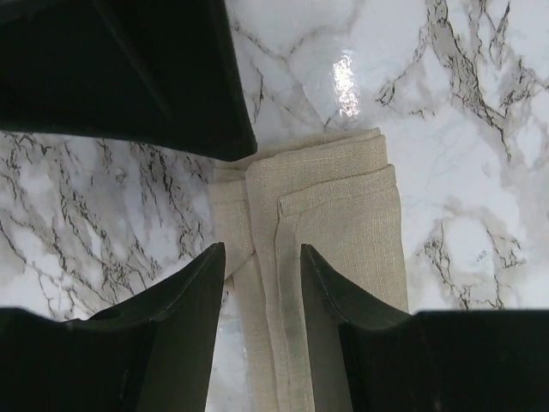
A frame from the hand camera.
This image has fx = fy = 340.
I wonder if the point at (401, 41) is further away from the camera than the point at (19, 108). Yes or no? yes
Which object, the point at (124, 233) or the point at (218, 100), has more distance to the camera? the point at (124, 233)
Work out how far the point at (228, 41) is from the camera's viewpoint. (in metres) approximately 0.088 m
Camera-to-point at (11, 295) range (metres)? approximately 0.185 m
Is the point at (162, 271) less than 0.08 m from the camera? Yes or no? no
